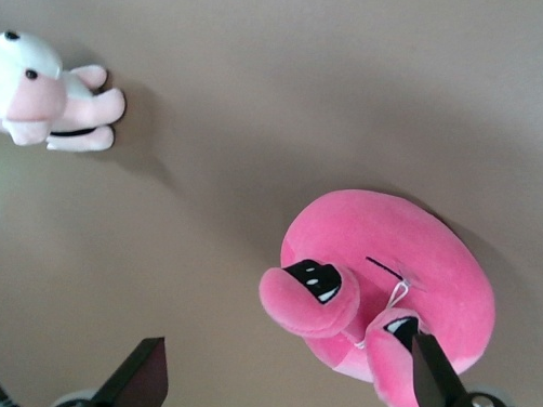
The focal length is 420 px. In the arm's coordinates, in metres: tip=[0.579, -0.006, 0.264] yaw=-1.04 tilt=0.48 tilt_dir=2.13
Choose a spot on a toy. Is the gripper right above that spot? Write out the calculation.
Toy: at (412, 274)
Going straight down, the gripper lands at: (401, 246)
Offset right in the image ≈ 0.010 m
Offset up in the image ≈ -0.016 m
Image right, in the arm's axes = (cos(yaw), sin(yaw)) = (cos(-1.04), sin(-1.04)) = (0.506, -0.862)
Image up, in the arm's axes = (-sin(yaw), cos(yaw)) = (0.862, 0.506)
Move = offset right · image right + offset up · image up = 0.010 · (0.506, -0.862) + (-0.016) · (0.862, 0.506) = (-0.009, -0.017) m
New position = tip + move = (0.579, -0.006) + (-0.009, -0.017) = (0.570, -0.023) m
Distance to move = √((-0.009)² + (-0.017)²) = 0.019 m
Lined up (within 0.02 m)? 0.019 < 0.02, so yes
